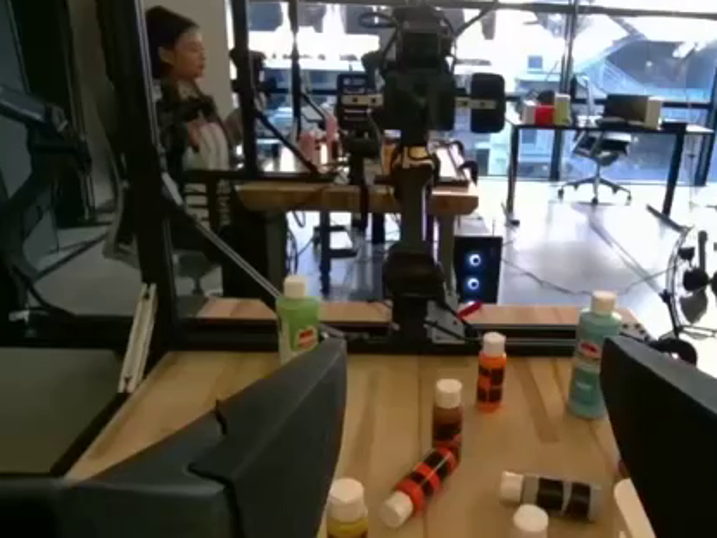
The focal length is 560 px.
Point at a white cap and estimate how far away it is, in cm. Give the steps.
Location: (346, 511)
Opposite edges: (347, 478), (347, 521)
Apparent size = 521 - 478 = 43 px
True size ≈ 3.2 cm
Distance = focal length * true size / apparent size = 560 * 3.2 / 43 = 41.7 cm
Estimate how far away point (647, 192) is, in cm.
474.4
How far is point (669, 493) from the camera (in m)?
0.085
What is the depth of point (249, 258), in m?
1.915
